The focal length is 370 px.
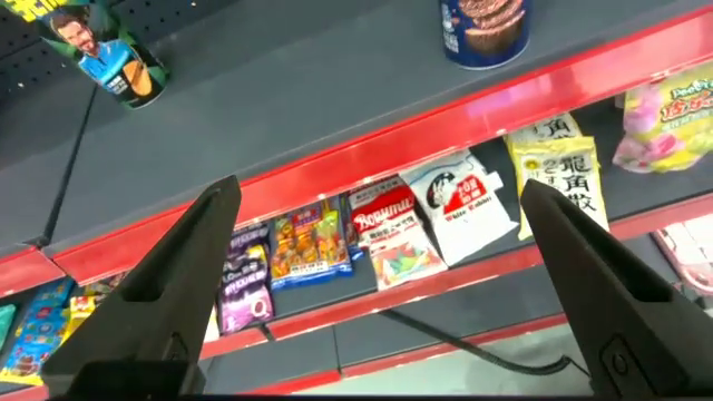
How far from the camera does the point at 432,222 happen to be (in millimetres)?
650

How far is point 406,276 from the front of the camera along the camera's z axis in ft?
2.097

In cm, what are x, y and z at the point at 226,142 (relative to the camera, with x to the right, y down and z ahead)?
(-11.8, -6.1, 33.3)

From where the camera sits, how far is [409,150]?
292mm

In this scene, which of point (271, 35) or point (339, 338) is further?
point (339, 338)

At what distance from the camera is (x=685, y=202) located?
1.883 ft

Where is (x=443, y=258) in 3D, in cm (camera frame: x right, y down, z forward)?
(15.5, 8.8, 63.7)

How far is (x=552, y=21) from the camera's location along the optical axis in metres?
0.273

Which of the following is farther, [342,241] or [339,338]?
[339,338]

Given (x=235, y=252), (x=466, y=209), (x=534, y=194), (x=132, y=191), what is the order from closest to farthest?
(x=534, y=194) → (x=132, y=191) → (x=466, y=209) → (x=235, y=252)

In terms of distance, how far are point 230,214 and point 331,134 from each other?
0.188 metres

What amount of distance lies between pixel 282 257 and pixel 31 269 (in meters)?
0.382

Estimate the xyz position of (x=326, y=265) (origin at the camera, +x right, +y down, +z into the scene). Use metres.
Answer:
(-0.052, 0.104, 0.668)

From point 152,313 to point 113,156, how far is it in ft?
1.265

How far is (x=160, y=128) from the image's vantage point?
1.243ft

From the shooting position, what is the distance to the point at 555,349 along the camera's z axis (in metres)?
0.966

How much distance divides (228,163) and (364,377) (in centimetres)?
91.7

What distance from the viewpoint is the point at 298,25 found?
1.289 feet

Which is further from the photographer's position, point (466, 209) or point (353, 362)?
point (353, 362)

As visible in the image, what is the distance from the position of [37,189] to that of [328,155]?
0.349m

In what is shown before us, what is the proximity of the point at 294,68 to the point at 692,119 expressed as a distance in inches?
22.47

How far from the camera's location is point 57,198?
0.381m

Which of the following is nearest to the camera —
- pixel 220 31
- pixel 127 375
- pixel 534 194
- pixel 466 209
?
pixel 127 375
